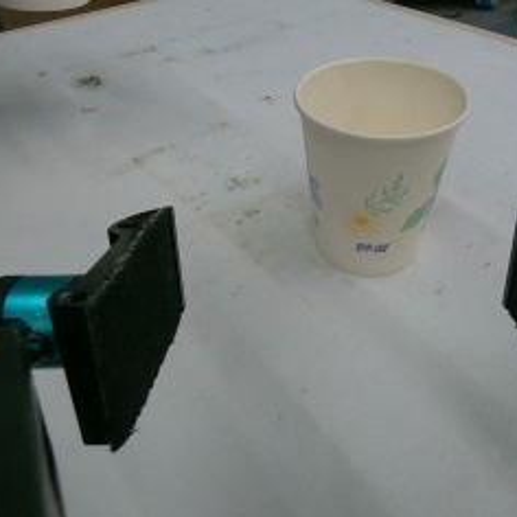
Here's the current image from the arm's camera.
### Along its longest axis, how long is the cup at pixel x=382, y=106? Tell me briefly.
Looks like 97 millimetres.

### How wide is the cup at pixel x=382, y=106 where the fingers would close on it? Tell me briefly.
It's about 57 millimetres across.

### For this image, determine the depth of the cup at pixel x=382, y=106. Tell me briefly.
Roughly 227 millimetres from the viewpoint.

